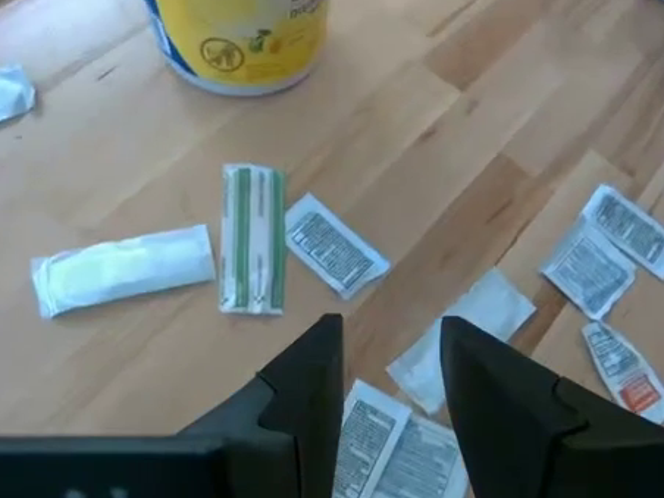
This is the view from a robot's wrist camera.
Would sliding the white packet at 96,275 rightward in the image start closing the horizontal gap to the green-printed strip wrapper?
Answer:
yes
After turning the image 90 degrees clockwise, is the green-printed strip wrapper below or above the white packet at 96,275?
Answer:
below
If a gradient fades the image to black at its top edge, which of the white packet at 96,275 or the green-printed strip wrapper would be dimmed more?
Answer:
the green-printed strip wrapper
